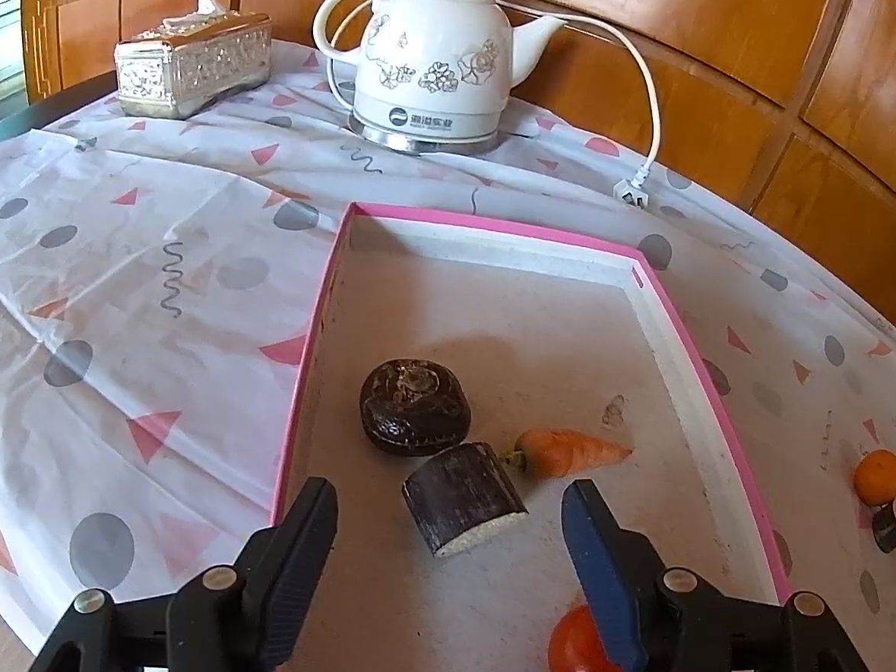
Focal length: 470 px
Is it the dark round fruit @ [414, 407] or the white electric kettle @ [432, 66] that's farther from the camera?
The white electric kettle

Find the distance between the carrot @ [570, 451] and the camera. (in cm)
~17.3 centimetres

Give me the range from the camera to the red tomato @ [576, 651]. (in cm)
~11.9 centimetres

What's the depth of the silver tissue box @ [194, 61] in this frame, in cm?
~35.7 centimetres

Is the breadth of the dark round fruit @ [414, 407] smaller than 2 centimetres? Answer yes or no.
No

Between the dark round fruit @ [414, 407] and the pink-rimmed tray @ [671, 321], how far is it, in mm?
~159 millimetres

